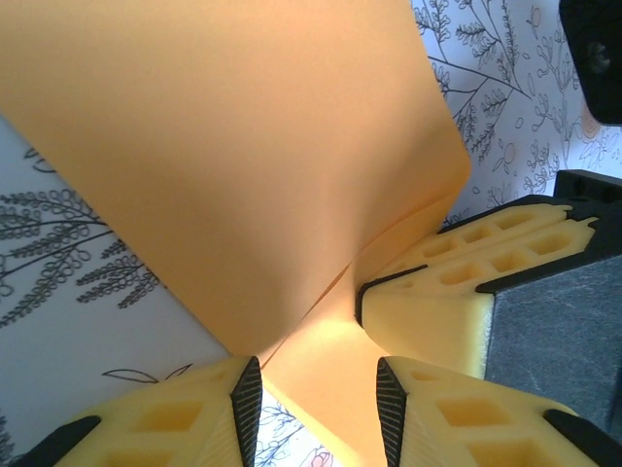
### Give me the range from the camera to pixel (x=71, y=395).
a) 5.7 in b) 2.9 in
b

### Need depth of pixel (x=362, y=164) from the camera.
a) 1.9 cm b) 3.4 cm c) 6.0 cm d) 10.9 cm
d

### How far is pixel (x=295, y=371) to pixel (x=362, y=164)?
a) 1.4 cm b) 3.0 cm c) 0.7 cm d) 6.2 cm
d

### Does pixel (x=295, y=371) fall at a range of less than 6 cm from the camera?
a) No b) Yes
a

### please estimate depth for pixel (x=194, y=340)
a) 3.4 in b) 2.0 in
a

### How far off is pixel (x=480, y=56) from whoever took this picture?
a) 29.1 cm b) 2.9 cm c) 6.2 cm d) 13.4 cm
d

